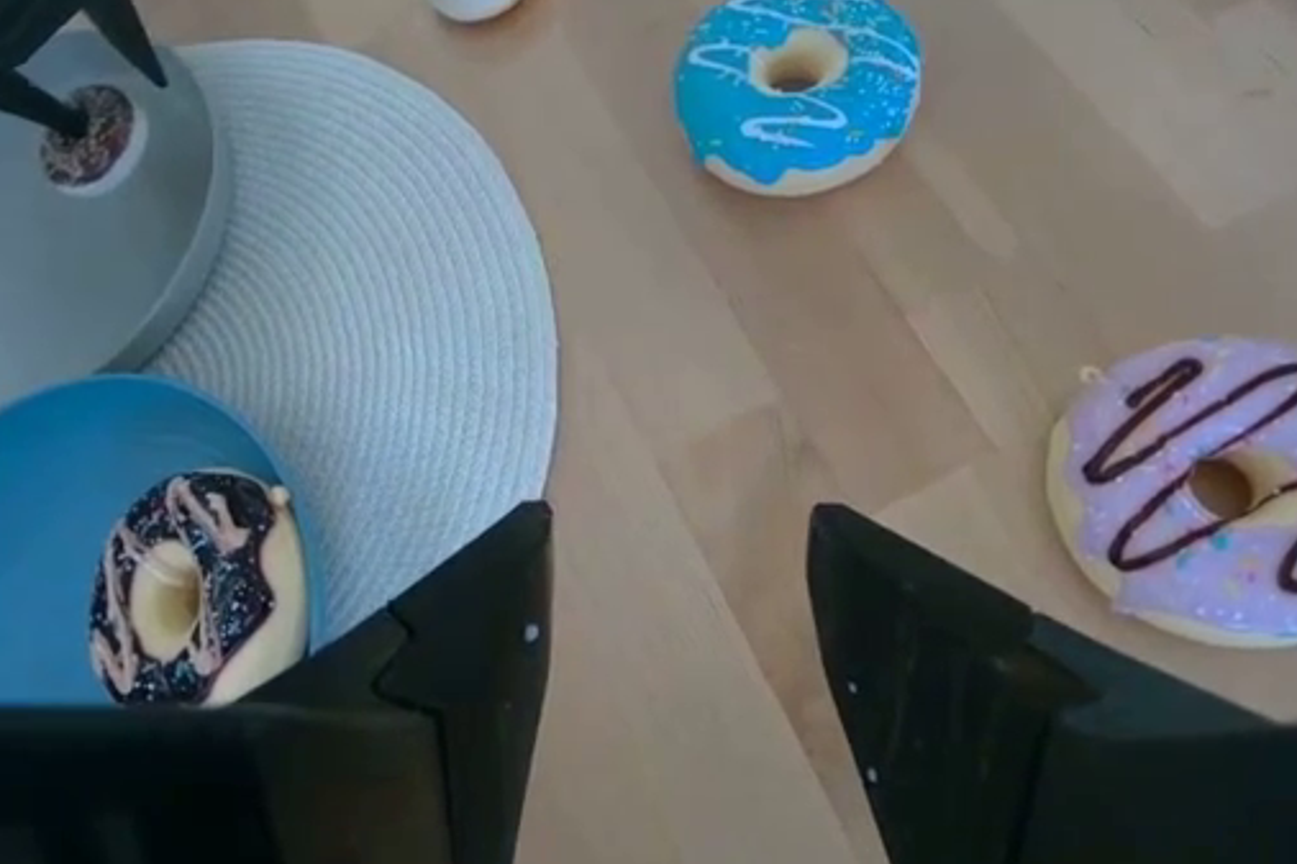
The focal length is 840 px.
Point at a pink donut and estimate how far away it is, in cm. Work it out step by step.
Position in the image: (1236, 488)
Edges: (1235, 339), (1235, 644)
Span in the image = 644 - 339 = 305 px
True span ≈ 8.0 cm
Distance = focal length · true span / span in the image = 840 · 8.0 / 305 = 22.0 cm
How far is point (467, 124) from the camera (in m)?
0.34
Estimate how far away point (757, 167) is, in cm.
27.9
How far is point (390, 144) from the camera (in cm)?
34.5
